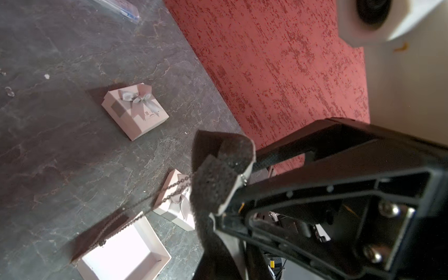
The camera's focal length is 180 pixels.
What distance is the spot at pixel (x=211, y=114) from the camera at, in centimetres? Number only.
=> 54.1
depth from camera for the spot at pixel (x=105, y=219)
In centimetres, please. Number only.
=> 23.4
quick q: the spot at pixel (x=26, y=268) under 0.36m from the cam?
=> Yes
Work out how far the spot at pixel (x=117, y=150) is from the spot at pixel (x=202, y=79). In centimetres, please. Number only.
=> 38.2
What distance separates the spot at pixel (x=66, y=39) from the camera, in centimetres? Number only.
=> 30.6
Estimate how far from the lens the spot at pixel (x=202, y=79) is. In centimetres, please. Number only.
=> 59.5
